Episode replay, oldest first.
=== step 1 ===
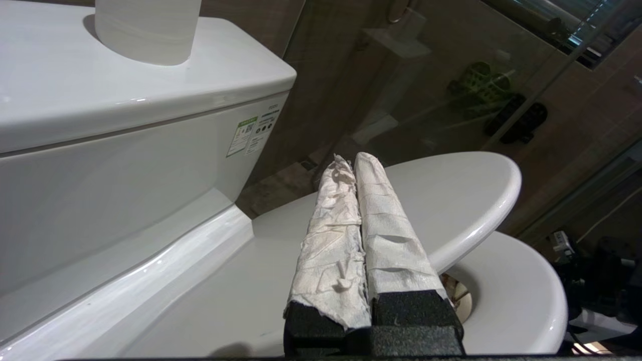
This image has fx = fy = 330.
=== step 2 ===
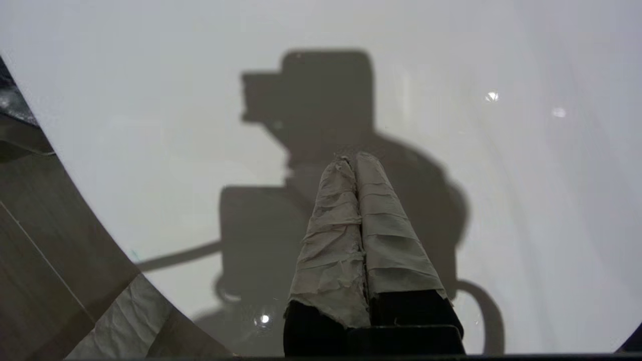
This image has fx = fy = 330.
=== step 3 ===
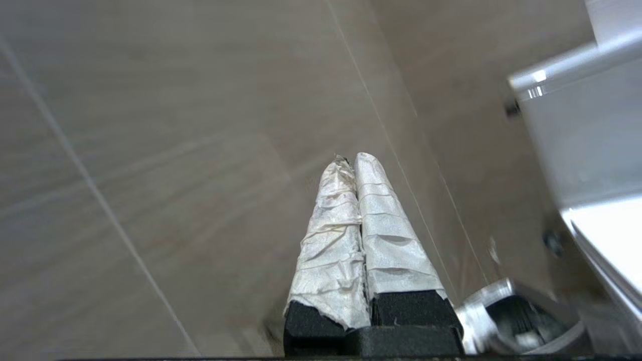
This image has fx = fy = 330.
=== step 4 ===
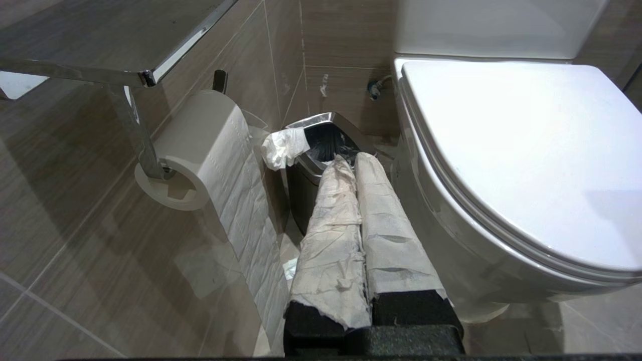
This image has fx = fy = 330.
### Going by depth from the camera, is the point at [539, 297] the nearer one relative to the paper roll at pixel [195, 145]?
no

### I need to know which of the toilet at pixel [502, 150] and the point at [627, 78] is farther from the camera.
Probably the point at [627, 78].

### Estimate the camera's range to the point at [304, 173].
The camera is 775 millimeters from the point at [304, 173].

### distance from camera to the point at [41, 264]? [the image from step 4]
Its depth is about 237 millimeters.

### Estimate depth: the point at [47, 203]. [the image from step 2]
Roughly 539 millimeters.

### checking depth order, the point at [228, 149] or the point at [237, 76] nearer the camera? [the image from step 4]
That's the point at [228, 149].

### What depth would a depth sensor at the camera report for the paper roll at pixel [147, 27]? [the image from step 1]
Roughly 314 millimeters from the viewpoint.

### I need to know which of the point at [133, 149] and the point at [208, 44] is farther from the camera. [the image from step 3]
The point at [208, 44].

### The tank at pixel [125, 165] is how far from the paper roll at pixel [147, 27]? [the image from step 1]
That's roughly 135 millimeters.

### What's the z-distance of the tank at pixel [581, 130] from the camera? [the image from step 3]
Around 659 millimeters.

